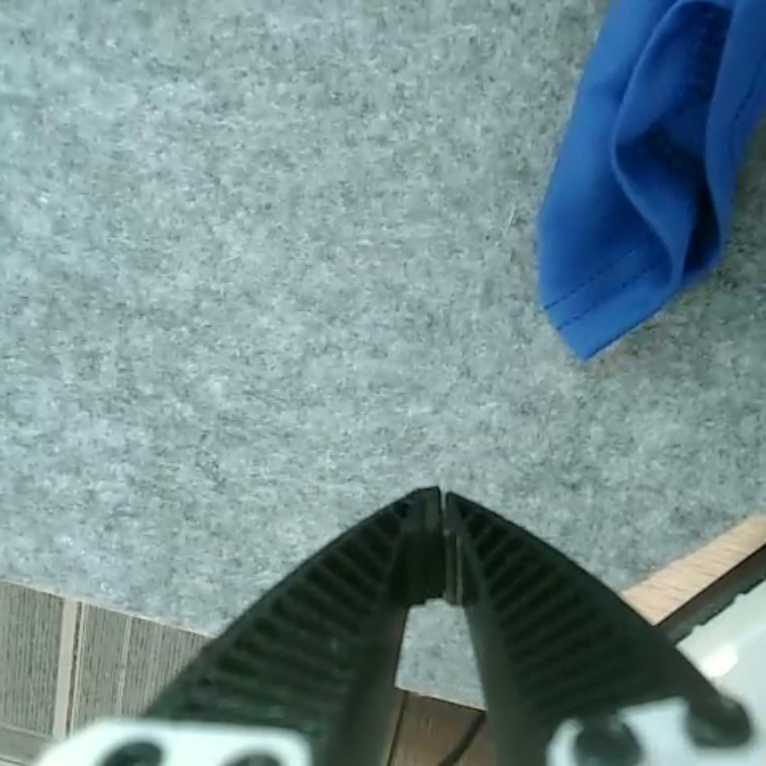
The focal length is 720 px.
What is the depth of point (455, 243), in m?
0.183
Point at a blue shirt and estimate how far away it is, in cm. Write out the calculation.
Position in the image: (664, 161)
Endpoints: (573, 106), (735, 190)
Span in the image = √((735 − 573)² + (190 − 106)²) = 182 px
True span ≈ 3.9 cm
Depth = focal length × true span / span in the image = 720 × 3.9 / 182 = 15.4 cm
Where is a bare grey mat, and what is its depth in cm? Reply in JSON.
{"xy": [217, 240], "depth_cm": 18.7}
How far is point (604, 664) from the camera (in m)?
0.087
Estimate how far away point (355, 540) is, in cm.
11.3
